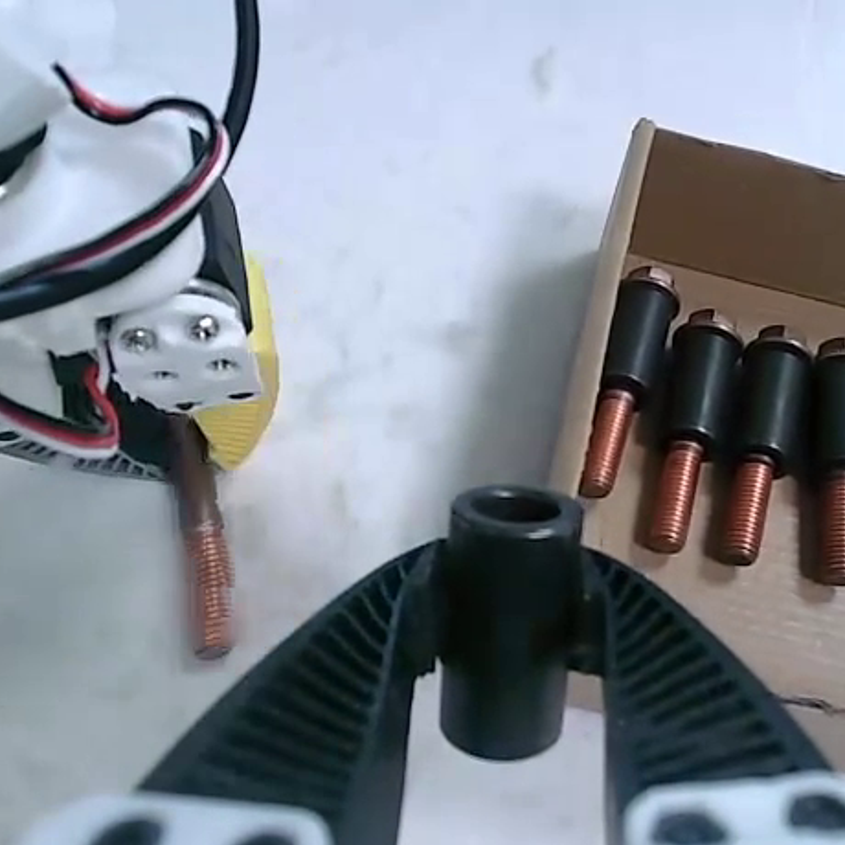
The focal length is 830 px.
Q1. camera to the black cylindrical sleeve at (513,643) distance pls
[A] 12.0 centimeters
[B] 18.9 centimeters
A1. A

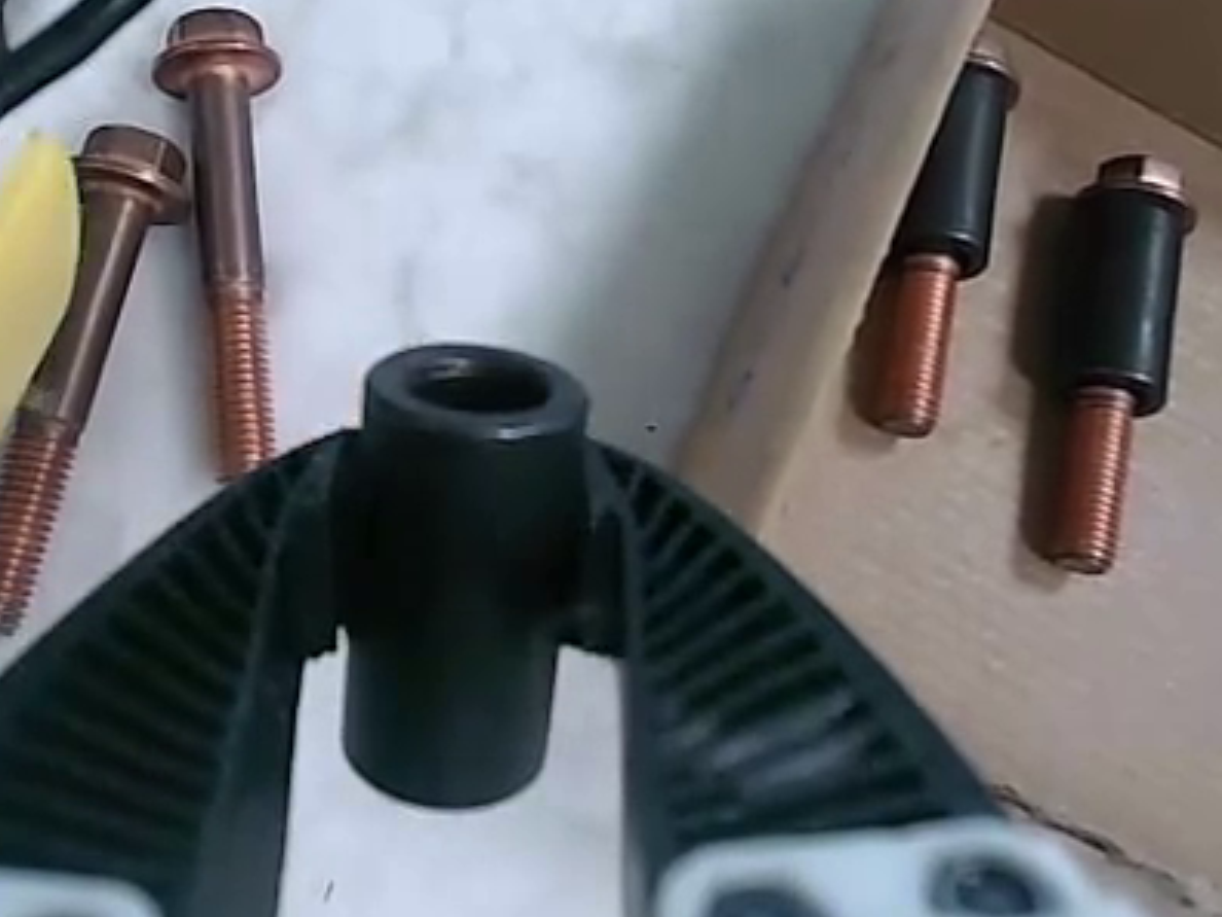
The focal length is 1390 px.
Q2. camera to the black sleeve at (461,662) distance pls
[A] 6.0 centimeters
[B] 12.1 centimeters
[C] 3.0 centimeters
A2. B

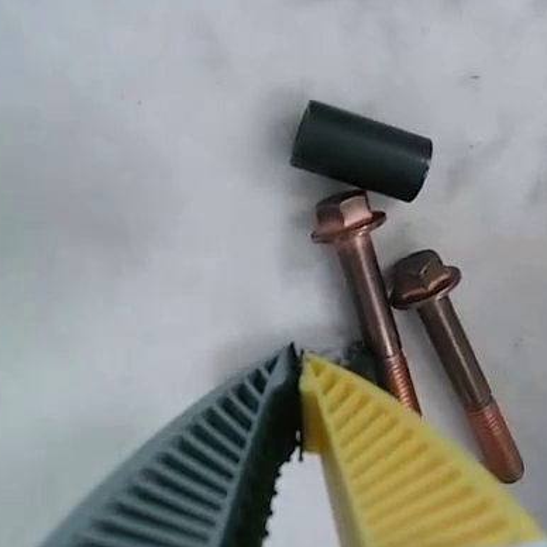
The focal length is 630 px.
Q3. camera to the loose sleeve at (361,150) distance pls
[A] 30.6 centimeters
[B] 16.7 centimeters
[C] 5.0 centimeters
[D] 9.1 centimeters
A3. B

